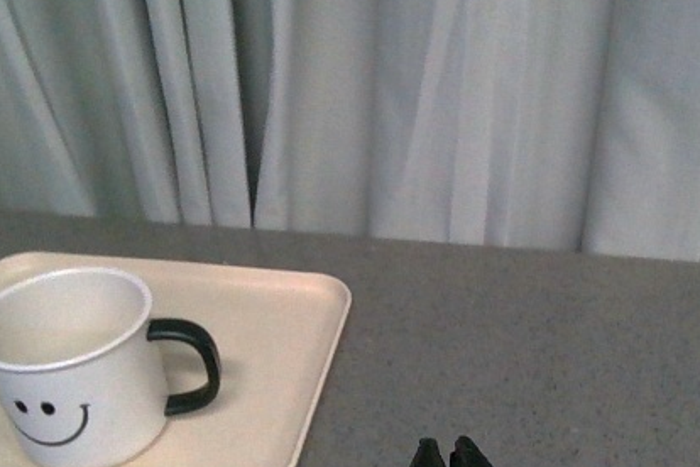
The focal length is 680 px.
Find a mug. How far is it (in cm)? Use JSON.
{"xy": [63, 340], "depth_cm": 41.5}
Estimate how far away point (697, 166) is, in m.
0.514
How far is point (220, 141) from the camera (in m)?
0.585
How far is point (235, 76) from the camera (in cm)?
54.7
